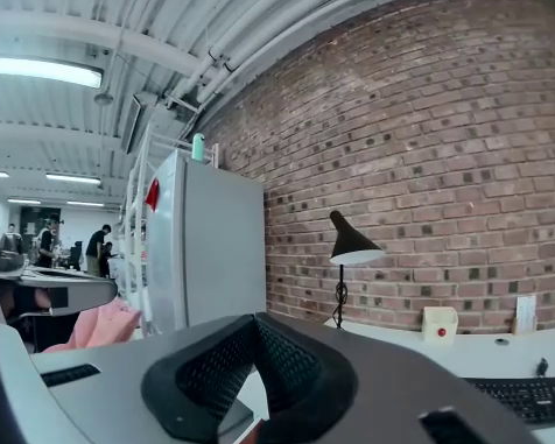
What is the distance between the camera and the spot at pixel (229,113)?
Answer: I'd say 147cm.
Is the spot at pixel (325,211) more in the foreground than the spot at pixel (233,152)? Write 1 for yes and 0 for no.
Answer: 1
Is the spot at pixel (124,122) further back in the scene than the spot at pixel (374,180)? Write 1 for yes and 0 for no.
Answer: 1
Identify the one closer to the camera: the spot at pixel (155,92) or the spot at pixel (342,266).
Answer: Should be the spot at pixel (342,266).
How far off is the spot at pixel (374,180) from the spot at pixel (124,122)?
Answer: My estimate is 294cm.
